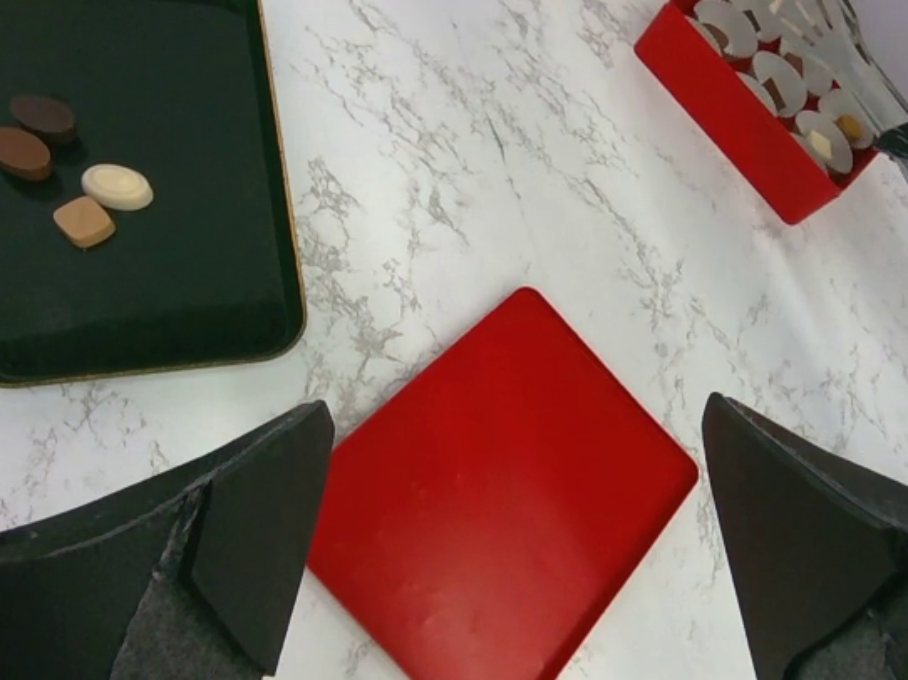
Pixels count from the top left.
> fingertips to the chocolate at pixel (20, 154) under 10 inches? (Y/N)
N
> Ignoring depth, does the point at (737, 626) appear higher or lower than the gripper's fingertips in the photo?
lower
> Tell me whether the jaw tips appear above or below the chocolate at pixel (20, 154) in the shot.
below
